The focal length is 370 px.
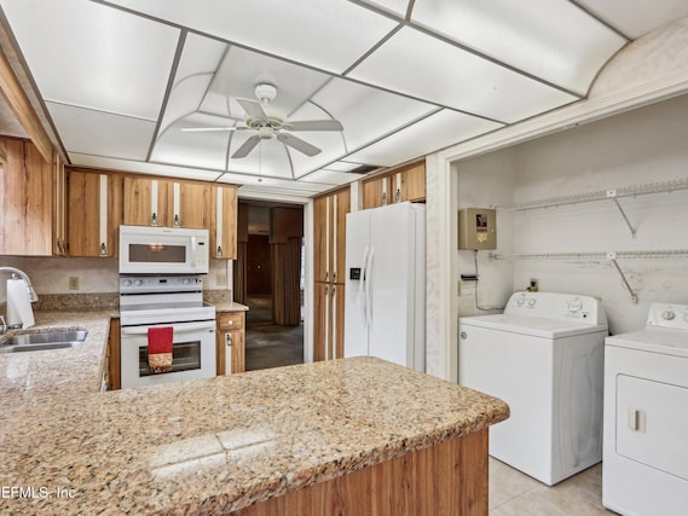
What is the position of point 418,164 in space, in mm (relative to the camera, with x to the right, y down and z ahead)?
(616, -772, 3094)

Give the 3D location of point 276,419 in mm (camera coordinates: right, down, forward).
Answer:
(-158, 374, 847)

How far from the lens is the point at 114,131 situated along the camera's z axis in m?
2.28

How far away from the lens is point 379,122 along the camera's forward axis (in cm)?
246

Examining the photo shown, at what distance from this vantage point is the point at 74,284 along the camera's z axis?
3.42 metres

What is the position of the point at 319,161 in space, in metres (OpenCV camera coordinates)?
(-0.22, -0.84, 3.20)

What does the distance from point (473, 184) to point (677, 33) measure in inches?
59.2

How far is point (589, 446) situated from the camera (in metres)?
2.52

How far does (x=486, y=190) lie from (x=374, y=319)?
56.5 inches

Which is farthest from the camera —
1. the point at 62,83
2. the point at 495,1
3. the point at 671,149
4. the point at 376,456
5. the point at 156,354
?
the point at 156,354

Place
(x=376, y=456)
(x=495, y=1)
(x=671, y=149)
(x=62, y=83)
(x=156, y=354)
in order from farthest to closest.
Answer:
1. (x=156, y=354)
2. (x=671, y=149)
3. (x=62, y=83)
4. (x=495, y=1)
5. (x=376, y=456)

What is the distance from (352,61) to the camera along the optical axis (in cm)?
160

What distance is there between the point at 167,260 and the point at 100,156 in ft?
3.41

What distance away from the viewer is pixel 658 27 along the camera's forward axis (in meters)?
1.68

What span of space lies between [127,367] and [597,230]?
381 cm

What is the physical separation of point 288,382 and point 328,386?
13cm

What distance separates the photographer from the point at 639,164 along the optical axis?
2622 millimetres

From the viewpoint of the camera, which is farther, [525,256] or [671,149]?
[525,256]

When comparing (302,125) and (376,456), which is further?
(302,125)

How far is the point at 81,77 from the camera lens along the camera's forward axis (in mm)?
1633

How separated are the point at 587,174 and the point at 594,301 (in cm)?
99

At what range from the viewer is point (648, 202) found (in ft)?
8.38

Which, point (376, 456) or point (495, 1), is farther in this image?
point (495, 1)
